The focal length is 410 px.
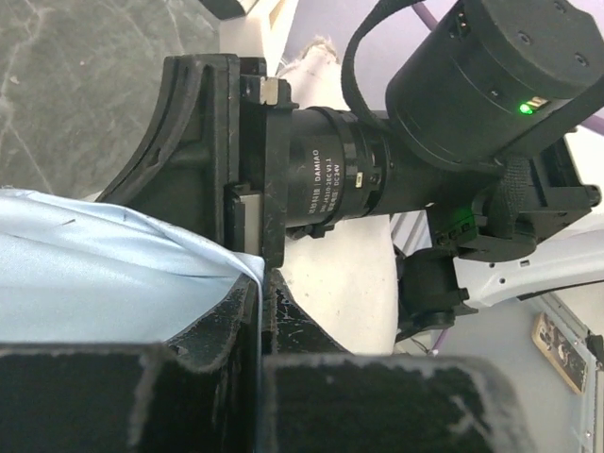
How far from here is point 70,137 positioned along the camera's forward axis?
1.386ft

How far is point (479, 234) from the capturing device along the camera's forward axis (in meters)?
0.221

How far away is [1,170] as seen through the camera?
1.229ft

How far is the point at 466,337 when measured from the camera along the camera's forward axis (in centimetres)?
64.0

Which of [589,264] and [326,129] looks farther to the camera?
[589,264]

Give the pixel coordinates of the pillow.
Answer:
[345, 283]

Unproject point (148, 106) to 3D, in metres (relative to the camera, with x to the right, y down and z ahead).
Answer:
(-0.188, -0.147, 0.490)

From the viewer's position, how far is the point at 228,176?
0.160m

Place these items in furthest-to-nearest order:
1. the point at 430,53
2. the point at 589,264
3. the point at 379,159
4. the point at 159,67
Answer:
the point at 159,67
the point at 589,264
the point at 379,159
the point at 430,53

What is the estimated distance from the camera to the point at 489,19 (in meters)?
0.138

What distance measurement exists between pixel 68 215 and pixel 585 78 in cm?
19.0

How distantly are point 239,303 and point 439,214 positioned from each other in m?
0.168

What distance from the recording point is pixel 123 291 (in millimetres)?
146

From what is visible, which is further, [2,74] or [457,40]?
[2,74]

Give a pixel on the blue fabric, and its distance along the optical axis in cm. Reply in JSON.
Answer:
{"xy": [25, 255], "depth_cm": 13.8}

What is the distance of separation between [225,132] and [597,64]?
0.454ft

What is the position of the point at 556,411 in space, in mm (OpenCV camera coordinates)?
(427, 312, 698)

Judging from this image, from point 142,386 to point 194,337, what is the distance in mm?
54

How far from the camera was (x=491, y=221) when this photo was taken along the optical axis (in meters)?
0.219
